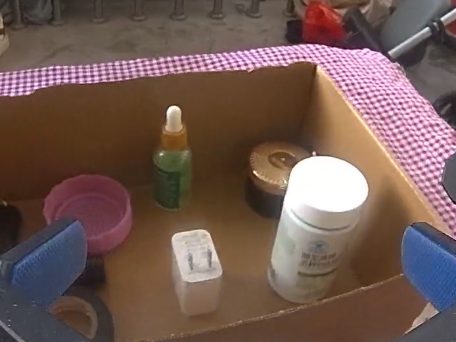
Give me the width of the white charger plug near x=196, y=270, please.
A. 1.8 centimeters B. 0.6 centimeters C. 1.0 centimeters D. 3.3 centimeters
D.
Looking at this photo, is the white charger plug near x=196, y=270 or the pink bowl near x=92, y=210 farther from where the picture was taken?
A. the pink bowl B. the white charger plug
A.
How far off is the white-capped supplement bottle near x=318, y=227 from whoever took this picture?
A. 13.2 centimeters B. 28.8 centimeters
B.
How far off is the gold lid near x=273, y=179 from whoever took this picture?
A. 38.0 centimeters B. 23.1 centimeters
A.
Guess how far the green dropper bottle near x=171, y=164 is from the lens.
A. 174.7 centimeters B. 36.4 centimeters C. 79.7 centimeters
B.
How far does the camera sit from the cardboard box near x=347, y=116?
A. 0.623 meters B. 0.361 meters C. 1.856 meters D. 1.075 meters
B.
